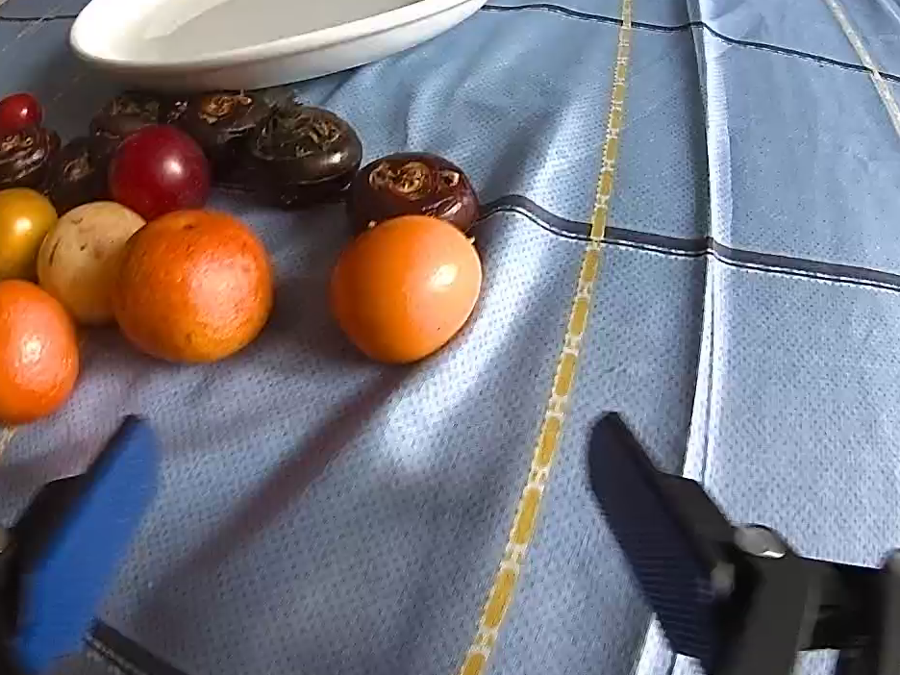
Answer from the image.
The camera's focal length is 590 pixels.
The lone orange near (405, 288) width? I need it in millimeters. 40 millimeters
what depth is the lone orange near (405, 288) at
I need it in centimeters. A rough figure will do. 14 centimeters
